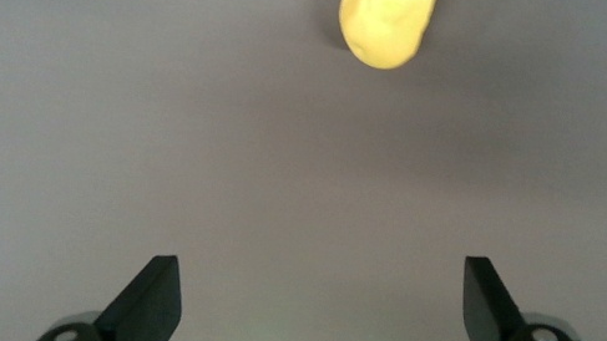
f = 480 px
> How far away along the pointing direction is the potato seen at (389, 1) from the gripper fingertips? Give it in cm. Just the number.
13.2
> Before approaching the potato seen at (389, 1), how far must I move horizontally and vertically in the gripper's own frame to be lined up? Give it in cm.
3.2 to the right and 11.3 up
